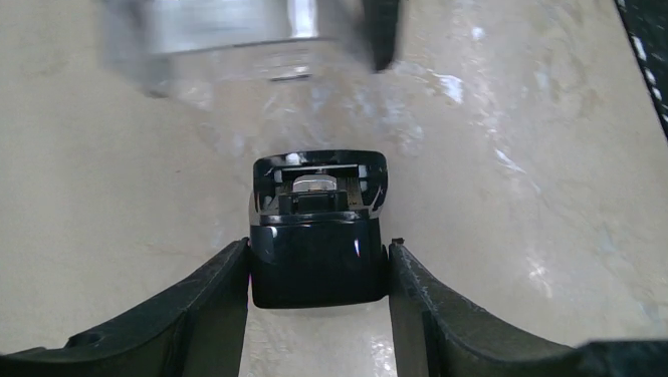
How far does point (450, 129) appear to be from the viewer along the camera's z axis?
1.066 feet

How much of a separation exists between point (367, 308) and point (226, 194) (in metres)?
0.14

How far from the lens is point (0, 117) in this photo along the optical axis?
347mm

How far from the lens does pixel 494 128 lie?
32.3 cm

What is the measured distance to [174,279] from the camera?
32.8 centimetres

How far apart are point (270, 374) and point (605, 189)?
0.28 metres

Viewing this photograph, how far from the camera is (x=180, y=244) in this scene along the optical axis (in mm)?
330

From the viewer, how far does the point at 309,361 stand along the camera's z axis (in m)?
0.32

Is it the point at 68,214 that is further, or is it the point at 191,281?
the point at 68,214

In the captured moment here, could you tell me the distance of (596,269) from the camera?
1.015ft

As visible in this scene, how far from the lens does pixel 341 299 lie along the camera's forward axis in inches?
4.81

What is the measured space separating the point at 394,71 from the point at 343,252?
23.9 cm

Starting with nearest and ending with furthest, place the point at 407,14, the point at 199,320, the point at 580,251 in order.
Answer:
the point at 199,320, the point at 580,251, the point at 407,14

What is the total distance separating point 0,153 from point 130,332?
0.35m

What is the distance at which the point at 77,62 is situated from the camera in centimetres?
34.8

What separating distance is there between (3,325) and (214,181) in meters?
0.20

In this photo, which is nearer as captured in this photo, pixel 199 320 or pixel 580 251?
pixel 199 320

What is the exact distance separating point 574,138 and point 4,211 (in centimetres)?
44.3

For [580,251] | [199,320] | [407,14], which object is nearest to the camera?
[199,320]

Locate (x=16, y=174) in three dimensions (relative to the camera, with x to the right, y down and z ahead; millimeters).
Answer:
(-250, -11, 342)

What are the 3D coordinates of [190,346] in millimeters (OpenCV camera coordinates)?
(-29, 32, 88)

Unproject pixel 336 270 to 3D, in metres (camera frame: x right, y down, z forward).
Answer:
(0.001, 0.023, 0.122)

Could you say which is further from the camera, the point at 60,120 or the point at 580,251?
the point at 60,120
